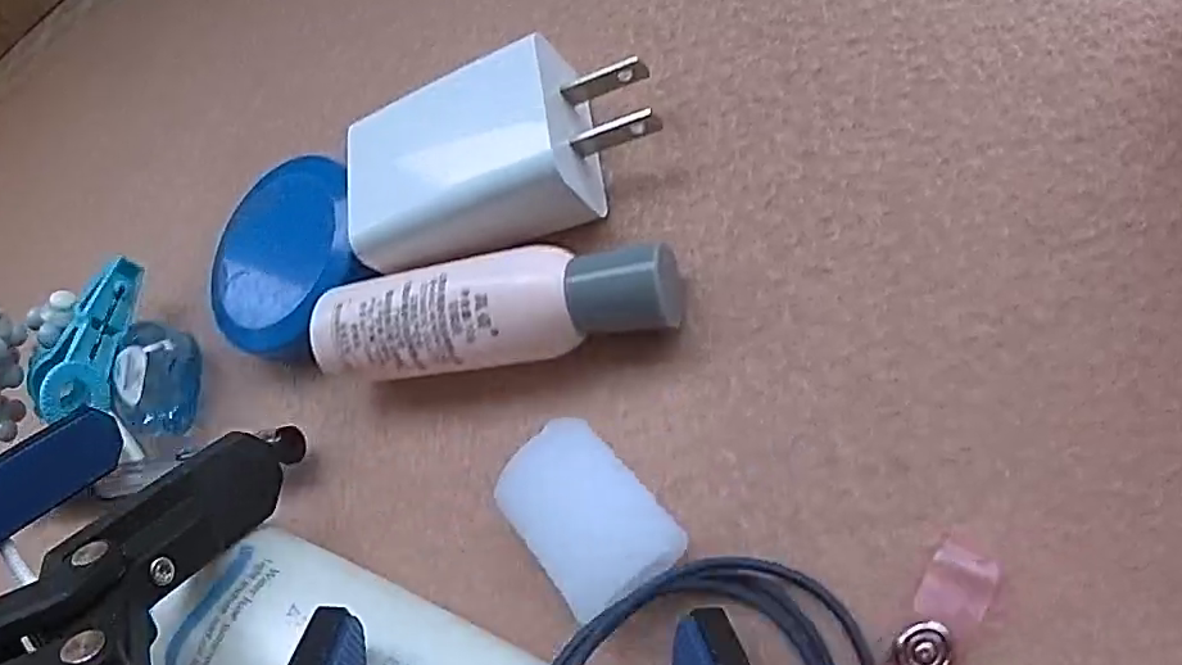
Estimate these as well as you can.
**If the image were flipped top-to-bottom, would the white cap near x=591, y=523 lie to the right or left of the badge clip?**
left

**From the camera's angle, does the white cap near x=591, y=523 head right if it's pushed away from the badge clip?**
no

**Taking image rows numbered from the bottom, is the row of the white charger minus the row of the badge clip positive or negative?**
positive

